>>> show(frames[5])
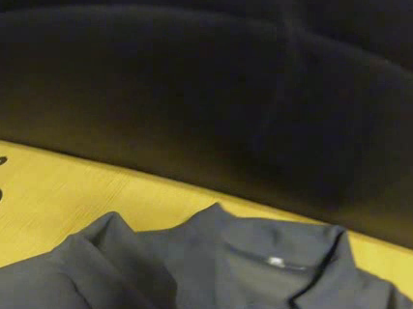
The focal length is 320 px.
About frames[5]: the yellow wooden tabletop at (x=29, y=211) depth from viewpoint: 13 in
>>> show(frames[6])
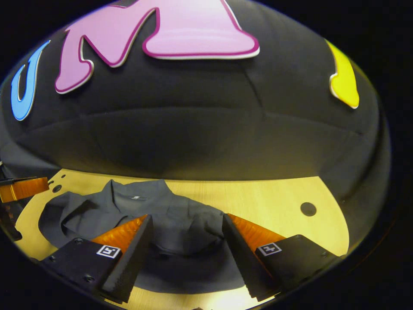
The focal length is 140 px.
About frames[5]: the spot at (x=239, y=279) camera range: 11 in
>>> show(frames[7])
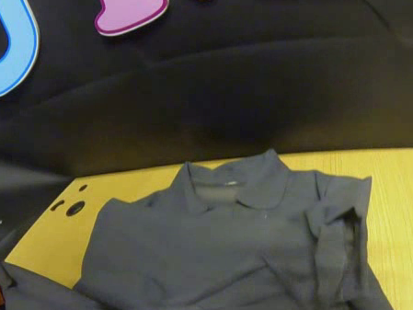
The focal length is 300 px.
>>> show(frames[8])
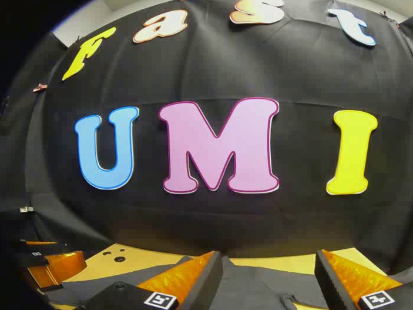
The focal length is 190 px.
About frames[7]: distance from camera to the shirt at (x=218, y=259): 12 in
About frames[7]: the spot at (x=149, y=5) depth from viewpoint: 13 in
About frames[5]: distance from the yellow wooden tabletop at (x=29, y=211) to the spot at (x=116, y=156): 6 in
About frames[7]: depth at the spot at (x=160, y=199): 20 in
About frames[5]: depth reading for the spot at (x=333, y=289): 11 in
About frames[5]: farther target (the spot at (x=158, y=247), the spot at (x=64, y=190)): the spot at (x=64, y=190)
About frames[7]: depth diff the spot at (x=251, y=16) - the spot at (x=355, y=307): 5 in
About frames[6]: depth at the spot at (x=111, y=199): 11 in
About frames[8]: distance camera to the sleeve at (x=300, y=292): 13 in
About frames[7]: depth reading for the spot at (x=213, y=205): 18 in
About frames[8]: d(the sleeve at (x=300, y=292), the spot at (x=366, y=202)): 17 in
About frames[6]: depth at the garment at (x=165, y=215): 10 in
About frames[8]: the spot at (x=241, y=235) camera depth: 22 in
